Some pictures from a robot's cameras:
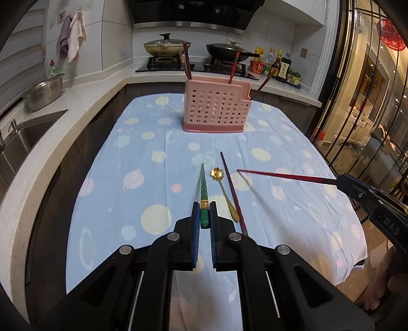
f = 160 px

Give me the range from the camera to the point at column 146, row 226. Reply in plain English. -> 225 mm or so.
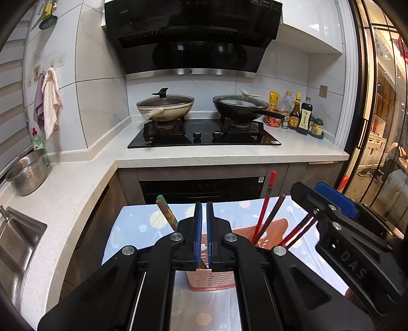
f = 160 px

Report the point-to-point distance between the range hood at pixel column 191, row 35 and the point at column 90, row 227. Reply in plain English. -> ~990 mm
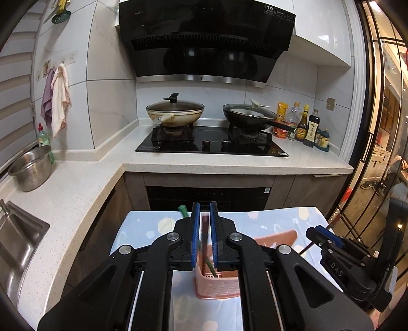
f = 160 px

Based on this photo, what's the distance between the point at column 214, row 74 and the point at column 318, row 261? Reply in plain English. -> Roughly 1087 mm in a straight line.
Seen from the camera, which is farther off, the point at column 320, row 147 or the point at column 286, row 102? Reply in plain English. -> I think the point at column 286, row 102.
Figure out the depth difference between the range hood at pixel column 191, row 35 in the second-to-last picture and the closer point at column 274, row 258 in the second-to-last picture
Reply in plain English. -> The gap is 580 mm.
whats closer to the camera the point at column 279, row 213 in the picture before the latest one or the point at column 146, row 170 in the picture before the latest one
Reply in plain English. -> The point at column 279, row 213 in the picture before the latest one is closer.
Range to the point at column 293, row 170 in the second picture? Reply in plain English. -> Estimated at 713 mm.
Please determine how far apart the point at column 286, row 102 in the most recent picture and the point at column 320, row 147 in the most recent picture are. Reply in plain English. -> Around 447 mm.
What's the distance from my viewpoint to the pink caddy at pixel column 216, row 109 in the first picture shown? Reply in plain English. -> Somewhere near 392 mm.
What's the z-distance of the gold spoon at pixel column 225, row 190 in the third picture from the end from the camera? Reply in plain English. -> Approximately 298 mm.
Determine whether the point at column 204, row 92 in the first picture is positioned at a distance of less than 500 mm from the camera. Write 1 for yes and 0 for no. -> 1
